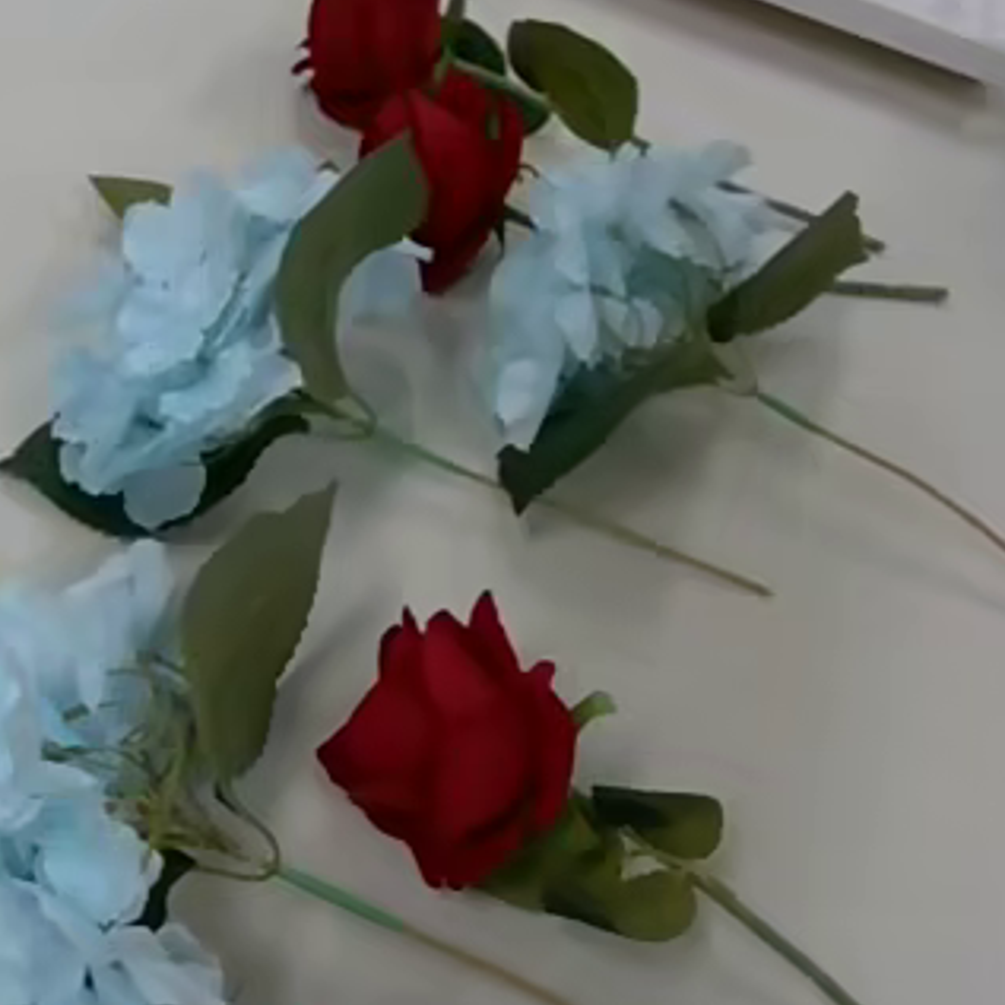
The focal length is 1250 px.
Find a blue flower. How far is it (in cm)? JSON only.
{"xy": [188, 340], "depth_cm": 41.0}
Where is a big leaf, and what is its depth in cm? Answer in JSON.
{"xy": [242, 622], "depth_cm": 38.9}
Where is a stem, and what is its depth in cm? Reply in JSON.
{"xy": [775, 404], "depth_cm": 56.0}
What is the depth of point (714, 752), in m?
0.46
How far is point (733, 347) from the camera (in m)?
0.58
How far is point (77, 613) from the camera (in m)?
0.37
